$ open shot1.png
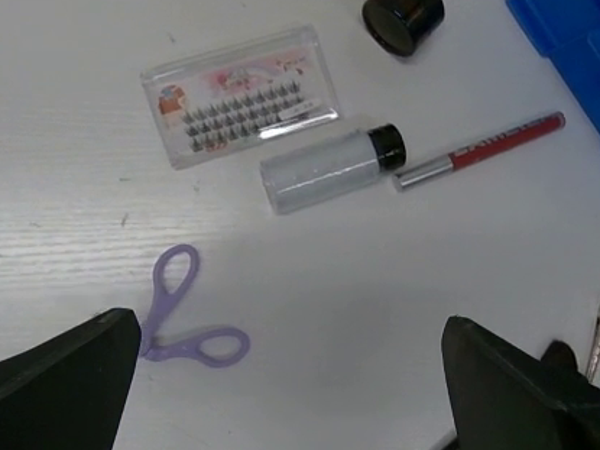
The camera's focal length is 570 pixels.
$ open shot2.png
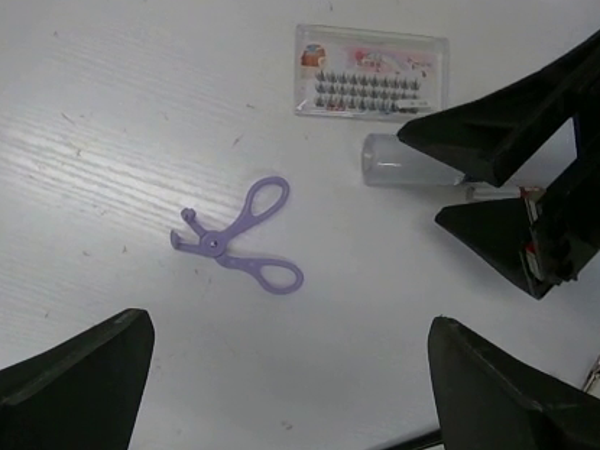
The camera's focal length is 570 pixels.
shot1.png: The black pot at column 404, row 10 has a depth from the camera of 35.9 centimetres.
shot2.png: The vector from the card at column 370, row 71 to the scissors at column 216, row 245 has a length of 17.4 centimetres.
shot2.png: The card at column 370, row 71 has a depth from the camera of 43.3 centimetres.
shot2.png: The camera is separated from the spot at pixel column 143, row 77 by 40.4 centimetres.
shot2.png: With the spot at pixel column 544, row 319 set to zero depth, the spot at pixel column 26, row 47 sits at -6.2 centimetres.
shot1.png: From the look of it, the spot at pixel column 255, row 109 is 38.2 centimetres from the camera.
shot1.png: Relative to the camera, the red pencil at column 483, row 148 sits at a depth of 39.5 centimetres.
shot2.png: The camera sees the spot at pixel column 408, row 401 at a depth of 43.1 centimetres.
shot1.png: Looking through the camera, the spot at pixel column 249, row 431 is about 36.9 centimetres away.
